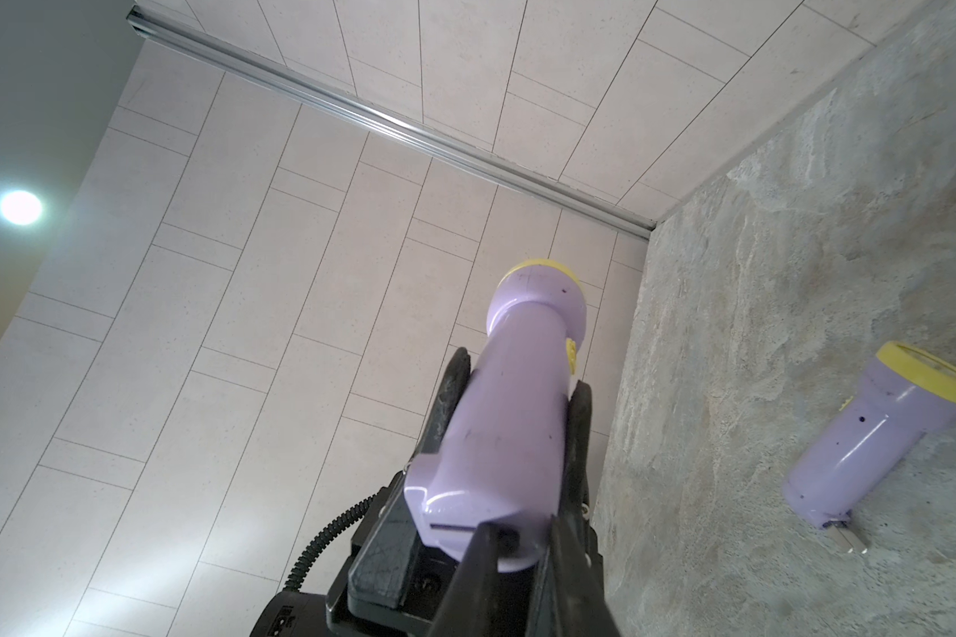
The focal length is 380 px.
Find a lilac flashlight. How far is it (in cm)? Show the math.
Pixel: (915, 392)
Opposite edges: (813, 526), (940, 359)
Apparent span = √((940 − 813)² + (526 − 359)²) = 210 px
Real span ≈ 12.7 cm
Distance = focal length × real span / apparent span = 380 × 12.7 / 210 = 23.0 cm
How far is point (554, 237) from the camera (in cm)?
73.8
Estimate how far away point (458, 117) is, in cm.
63.7
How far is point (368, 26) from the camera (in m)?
0.525
